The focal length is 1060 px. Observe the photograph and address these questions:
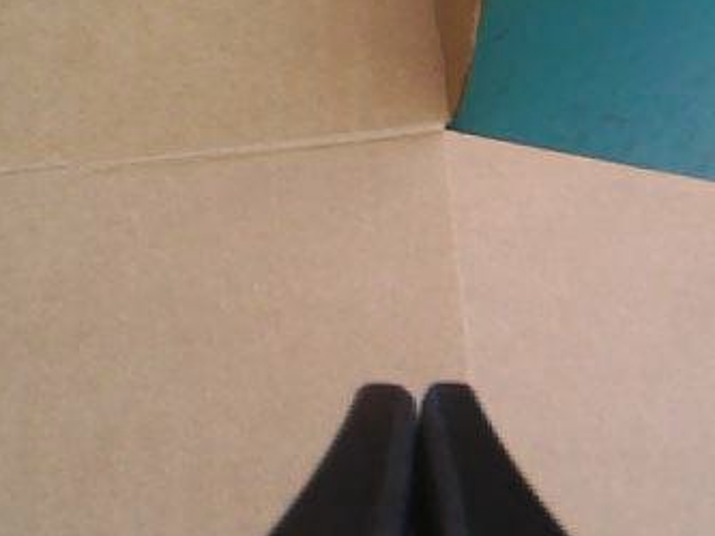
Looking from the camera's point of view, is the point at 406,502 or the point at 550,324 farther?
the point at 550,324

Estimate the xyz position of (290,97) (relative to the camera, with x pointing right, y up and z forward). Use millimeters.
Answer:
(-22, 57, 349)

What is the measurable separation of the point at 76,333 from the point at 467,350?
4.74 inches

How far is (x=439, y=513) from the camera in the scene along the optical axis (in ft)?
0.304

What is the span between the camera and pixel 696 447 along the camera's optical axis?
0.981ft

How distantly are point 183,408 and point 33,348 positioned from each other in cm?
5.2

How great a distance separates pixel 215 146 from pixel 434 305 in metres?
0.090

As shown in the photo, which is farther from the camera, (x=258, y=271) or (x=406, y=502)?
(x=258, y=271)

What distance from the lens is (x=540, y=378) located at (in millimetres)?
311

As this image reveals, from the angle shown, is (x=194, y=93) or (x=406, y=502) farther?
(x=194, y=93)

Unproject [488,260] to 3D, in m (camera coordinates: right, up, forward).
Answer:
(0.040, 0.002, 0.323)

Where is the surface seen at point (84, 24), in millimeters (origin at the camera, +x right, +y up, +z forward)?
(-94, 85, 368)

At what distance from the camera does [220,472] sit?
31.6 cm

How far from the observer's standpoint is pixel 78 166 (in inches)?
13.86

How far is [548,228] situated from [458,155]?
0.037 meters

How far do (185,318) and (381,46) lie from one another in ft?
0.360

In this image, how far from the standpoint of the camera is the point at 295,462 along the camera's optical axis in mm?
314

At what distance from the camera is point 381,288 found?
1.067 ft

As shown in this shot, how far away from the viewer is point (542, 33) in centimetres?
34.4

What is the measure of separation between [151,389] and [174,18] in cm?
12.8

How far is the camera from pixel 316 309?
32.6 cm
